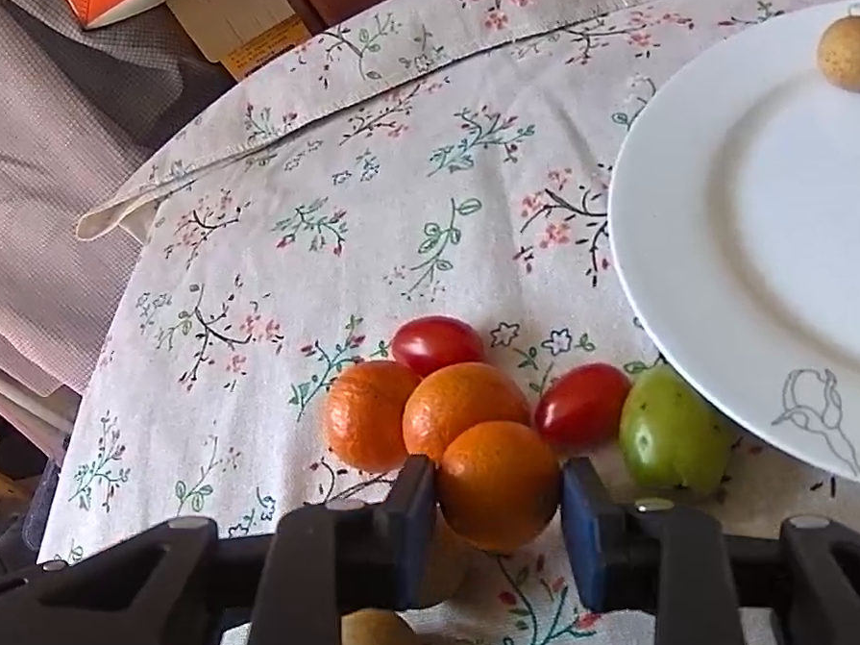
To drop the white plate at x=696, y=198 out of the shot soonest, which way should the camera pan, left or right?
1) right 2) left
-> 2
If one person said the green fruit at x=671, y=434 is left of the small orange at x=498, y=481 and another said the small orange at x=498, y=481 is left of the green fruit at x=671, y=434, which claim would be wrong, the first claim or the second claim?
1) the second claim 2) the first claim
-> 2
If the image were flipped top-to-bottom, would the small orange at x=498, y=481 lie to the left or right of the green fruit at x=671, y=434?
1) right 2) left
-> 2
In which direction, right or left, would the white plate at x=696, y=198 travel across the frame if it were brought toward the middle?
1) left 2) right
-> 1
